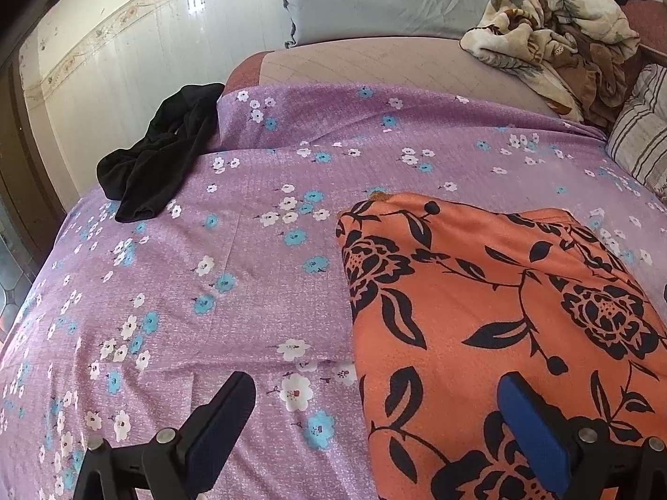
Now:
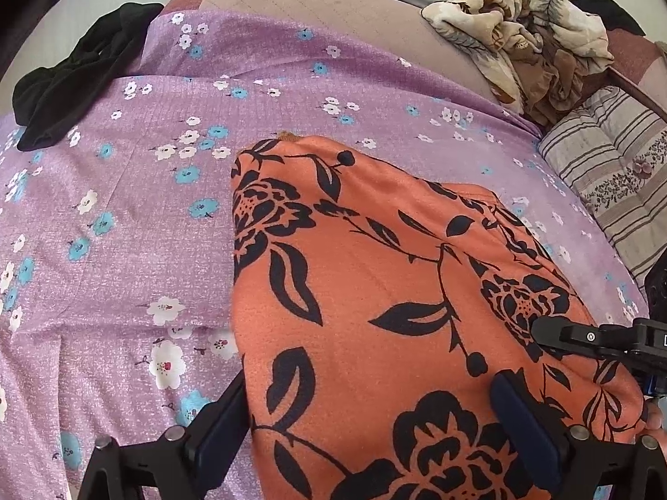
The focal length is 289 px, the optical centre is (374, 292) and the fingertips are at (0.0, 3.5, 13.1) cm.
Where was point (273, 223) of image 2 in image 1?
[380, 273]
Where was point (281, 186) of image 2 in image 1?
[382, 241]
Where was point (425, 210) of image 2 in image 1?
[508, 242]
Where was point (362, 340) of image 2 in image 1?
[458, 357]
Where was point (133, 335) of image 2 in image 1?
[264, 371]
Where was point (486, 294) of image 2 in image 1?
[567, 305]
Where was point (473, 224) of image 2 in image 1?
[552, 247]
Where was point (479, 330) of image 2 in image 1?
[557, 338]
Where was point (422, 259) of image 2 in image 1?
[505, 286]
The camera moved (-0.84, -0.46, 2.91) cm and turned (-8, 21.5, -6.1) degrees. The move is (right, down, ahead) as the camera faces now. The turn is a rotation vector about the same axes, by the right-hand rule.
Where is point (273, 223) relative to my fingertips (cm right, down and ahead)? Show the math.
Same point in image 1: (380, 273)
Lens distortion: small
Corrected for the turn = (380, 273) rotated by (8, -21.5, 6.1) degrees = (271, 223)
Disparity in x = 271 - 273 = -2 px, too small to triangulate
Estimated depth ≈ 11.7 cm
Right of the camera ≈ -4.4 cm
Down from the camera ≈ -3.0 cm
Offset = (right, down, depth) - fingertips = (-4.4, -3.0, 11.7) - (0.0, 3.5, 13.1) = (-4.4, -6.5, -1.4) cm
Between the fingers? no
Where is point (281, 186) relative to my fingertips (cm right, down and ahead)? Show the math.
Same point in image 1: (382, 241)
Lens distortion: small
Corrected for the turn = (382, 241) rotated by (8, -21.5, 6.1) degrees = (276, 188)
Disparity in x = 276 - 281 = -5 px, too small to triangulate
Estimated depth ≈ 13.7 cm
Right of the camera ≈ -4.8 cm
Down from the camera ≈ -5.5 cm
Offset = (right, down, depth) - fingertips = (-4.8, -5.5, 13.7) - (0.0, 3.5, 13.1) = (-4.8, -9.0, 0.6) cm
Between the fingers? no
